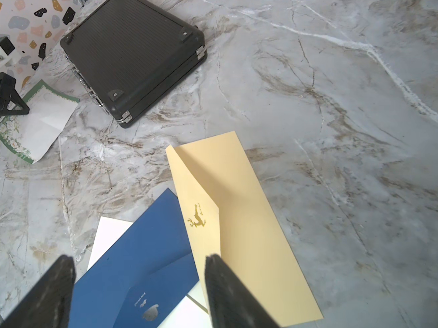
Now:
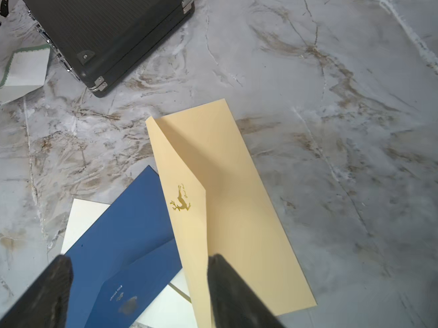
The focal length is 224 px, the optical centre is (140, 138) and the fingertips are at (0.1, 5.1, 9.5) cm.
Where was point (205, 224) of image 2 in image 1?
[219, 240]
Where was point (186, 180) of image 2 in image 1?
[201, 200]
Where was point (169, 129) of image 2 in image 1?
[186, 156]
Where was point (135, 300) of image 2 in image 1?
[156, 308]
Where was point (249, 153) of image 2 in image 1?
[257, 179]
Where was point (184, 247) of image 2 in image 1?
[200, 260]
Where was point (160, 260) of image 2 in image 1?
[178, 272]
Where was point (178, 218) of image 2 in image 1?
[195, 234]
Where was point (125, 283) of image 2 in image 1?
[147, 291]
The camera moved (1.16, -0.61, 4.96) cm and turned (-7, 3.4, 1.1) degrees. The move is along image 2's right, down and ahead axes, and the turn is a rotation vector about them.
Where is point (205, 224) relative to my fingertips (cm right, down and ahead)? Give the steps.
In image 1: (219, 240)
Lens distortion: small, but non-square pixels can throw off triangulation
Depth: about 21.2 cm
Right of the camera: about 6.2 cm
Down from the camera: about 7.6 cm
From the fingertips = (right, down, depth) - fingertips = (6.2, 7.6, 21.2) - (0.1, 5.1, 9.5) = (6.1, 2.5, 11.7) cm
If I closed now, would that point be between the fingertips? no
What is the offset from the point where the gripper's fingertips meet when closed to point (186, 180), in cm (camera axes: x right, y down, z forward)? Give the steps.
In image 1: (201, 200)
Lens distortion: small, but non-square pixels can throw off triangulation
Depth: about 23.6 cm
Right of the camera: about 4.9 cm
Down from the camera: about 4.1 cm
From the fingertips = (right, down, depth) - fingertips = (4.9, 4.1, 23.6) - (0.1, 5.1, 9.5) = (4.8, -1.0, 14.1) cm
If I closed now, would that point be between the fingertips? no
